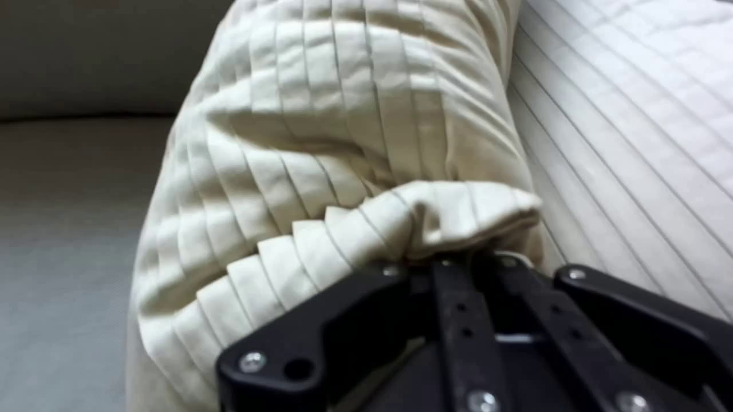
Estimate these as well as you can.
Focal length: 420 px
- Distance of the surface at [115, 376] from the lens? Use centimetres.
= 28.4
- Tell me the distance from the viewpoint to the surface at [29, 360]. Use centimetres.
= 28.9
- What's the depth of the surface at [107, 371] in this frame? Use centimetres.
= 28.6
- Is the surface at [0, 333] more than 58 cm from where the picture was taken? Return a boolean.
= False
